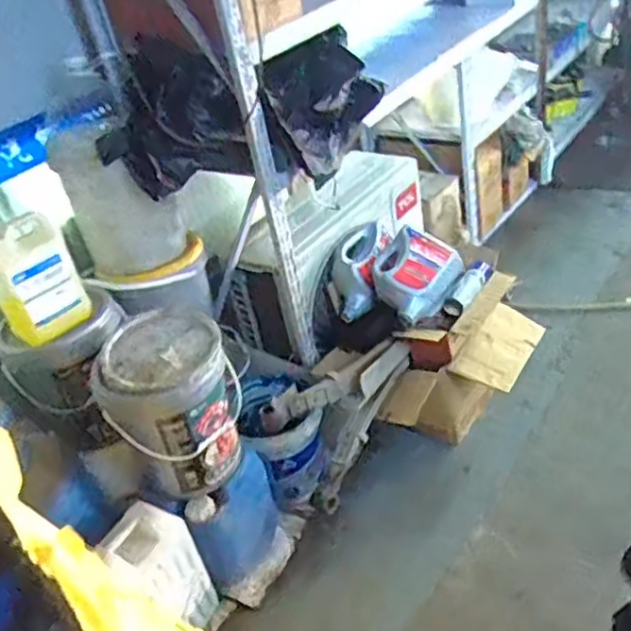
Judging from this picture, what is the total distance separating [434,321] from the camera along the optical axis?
1972 millimetres

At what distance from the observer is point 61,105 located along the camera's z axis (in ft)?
5.91

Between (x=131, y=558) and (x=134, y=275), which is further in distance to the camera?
(x=134, y=275)

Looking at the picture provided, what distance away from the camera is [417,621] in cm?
165.9

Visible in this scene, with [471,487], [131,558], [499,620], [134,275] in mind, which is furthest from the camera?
[471,487]

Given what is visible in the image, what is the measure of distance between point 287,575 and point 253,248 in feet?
3.15

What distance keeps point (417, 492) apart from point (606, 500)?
527mm

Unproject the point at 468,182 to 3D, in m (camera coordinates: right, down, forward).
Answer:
(0.649, -0.561, 2.813)

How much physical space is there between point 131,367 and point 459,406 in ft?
3.42

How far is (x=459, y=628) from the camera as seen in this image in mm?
1656

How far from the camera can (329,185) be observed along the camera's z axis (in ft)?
5.87

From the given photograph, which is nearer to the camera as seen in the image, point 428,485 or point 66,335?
point 66,335

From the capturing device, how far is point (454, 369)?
6.501 ft

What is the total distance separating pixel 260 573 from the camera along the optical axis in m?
1.81

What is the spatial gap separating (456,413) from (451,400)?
0.06 m

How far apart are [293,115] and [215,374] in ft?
2.18

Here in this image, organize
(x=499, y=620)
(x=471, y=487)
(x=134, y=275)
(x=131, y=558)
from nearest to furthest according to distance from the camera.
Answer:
(x=131, y=558), (x=499, y=620), (x=134, y=275), (x=471, y=487)

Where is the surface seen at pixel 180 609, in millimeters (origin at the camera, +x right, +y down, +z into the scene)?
(-320, 699, 1581)

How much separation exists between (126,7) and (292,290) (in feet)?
2.77

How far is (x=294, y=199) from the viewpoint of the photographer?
6.027ft

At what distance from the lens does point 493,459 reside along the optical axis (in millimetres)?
2098

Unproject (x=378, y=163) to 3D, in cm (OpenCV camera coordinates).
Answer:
(23.8, -57.4, 251.7)

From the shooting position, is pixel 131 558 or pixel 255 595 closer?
pixel 131 558
